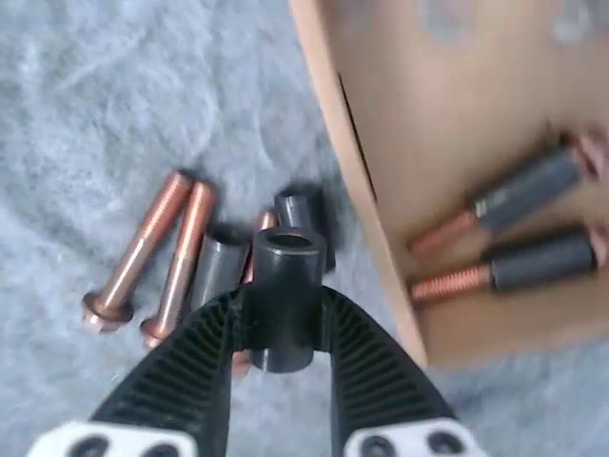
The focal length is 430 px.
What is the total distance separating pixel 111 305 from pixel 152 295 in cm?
1.8

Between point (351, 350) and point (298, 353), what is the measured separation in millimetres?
22

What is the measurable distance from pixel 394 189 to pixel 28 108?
0.138 meters

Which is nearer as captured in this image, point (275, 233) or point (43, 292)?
point (275, 233)

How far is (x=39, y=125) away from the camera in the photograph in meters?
0.159

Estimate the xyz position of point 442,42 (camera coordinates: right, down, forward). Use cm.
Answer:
(4.8, -6.1, 14.4)

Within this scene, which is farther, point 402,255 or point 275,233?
point 402,255

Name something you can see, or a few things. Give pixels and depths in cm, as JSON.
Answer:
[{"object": "grey felt", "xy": [85, 113], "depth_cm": 15.7}, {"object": "cardboard box", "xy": [381, 124], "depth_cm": 15.5}, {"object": "black sleeve", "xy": [285, 272], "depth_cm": 11.1}]

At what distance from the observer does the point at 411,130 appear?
15.6cm

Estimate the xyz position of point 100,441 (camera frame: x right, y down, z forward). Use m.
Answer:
(-0.033, 0.036, 0.072)

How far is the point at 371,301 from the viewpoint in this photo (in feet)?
0.630

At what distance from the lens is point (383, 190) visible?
16.5 cm

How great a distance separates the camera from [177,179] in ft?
0.520

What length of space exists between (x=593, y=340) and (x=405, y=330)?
0.109m

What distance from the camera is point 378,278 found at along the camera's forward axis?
0.610ft

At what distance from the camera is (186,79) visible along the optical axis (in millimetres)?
150

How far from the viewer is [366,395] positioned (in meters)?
0.088
